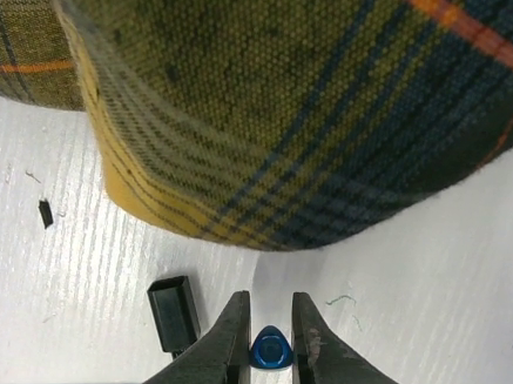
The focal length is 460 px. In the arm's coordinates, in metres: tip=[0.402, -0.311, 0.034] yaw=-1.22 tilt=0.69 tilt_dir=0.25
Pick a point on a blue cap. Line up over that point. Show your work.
Blue cap: at (270, 352)
Spot straight below the gripper: (268, 287)
Gap right in the image: about -0.002 m
Gap up in the image: about -0.010 m
Image right, in the arm's axes = (cos(yaw), sin(yaw)) = (cos(-1.22), sin(-1.22)) = (0.344, -0.939)
Image up, in the arm's axes = (-sin(yaw), cos(yaw)) = (0.939, 0.344)
Move = gap right * image right + gap up * image up = -0.002 * (0.344, -0.939) + (-0.010) * (0.939, 0.344) = (-0.010, -0.002) m
Goal = tip + move = (0.402, -0.311) + (-0.010, -0.002) = (0.392, -0.313) m
Distance to move = sqrt((-0.010)^2 + (-0.002)^2) = 0.010 m
Lined up already (within 0.02 m)? 0.010 < 0.02, so yes
